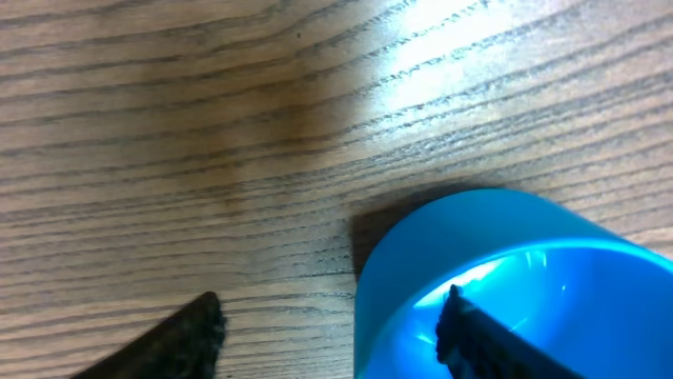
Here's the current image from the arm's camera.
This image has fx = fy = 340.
Estimate the left/right move needed to align the gripper with the blue bowl at (x=571, y=284). right: 3 inches
How much does the wrist need to advance for the fingertips to be even with the blue bowl at (x=571, y=284)? approximately 1 inch
